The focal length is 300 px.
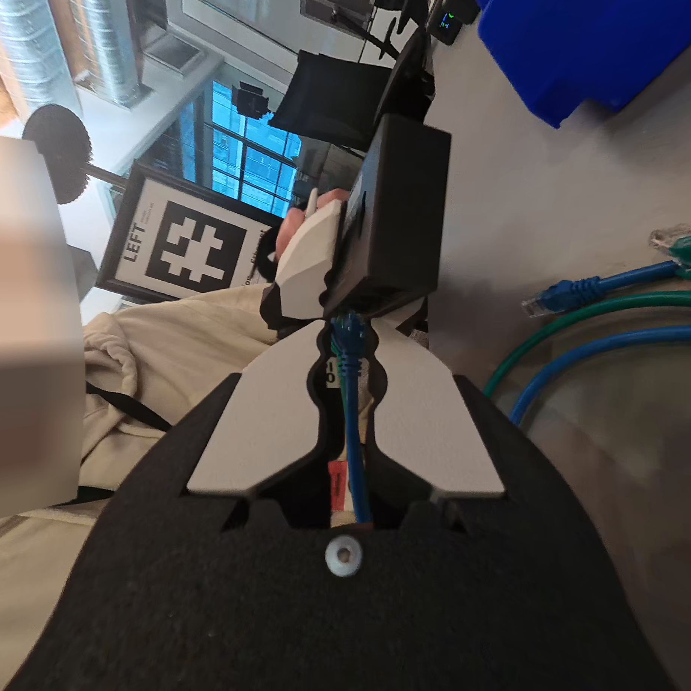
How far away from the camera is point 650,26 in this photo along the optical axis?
0.143 metres

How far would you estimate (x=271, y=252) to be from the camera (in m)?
0.171

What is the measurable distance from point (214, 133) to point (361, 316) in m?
5.528

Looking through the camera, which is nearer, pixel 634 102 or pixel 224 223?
pixel 634 102

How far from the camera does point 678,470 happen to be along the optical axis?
10.8 centimetres

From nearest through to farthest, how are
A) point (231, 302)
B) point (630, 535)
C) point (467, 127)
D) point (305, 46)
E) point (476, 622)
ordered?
point (476, 622), point (630, 535), point (467, 127), point (231, 302), point (305, 46)

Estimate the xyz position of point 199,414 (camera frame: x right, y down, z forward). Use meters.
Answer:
(-0.038, 0.018, 0.080)

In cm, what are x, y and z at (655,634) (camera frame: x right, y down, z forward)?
(10.4, 9.7, 10.2)

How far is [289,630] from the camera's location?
0.042m

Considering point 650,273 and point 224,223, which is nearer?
point 650,273

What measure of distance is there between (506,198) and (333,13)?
1707 mm

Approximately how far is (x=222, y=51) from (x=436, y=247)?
5547 millimetres

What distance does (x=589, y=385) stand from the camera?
146 mm

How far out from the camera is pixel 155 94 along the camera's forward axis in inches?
126.37

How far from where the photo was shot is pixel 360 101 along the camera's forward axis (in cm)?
111.0

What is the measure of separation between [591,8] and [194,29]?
5.644 meters

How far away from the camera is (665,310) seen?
12.7 centimetres

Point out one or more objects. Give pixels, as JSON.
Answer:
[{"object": "blue cord", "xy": [352, 379]}]
